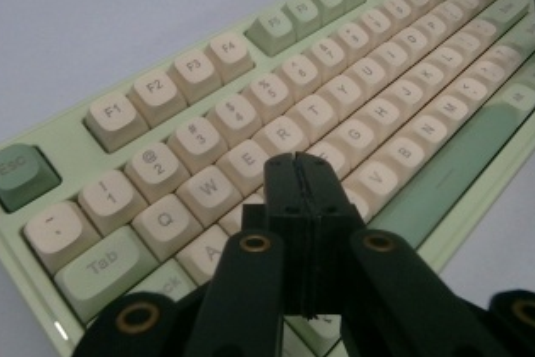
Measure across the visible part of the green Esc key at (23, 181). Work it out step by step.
Actual size ≈ 1.8 cm
Edge pixels: (5, 151), (35, 200)
Size in pixels = sqrt((35 - 5)^2 + (200 - 151)^2) = 57 px
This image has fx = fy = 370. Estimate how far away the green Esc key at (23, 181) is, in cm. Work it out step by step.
Distance from the camera = focal length * actual size / size in pixels = 370 * 1.8 / 57 = 11.7 cm
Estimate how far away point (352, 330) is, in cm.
7.0
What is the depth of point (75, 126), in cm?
13.8
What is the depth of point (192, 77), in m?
0.146
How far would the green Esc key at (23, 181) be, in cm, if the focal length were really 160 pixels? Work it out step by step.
Distance from the camera = focal length * actual size / size in pixels = 160 * 1.8 / 57 = 5.1 cm
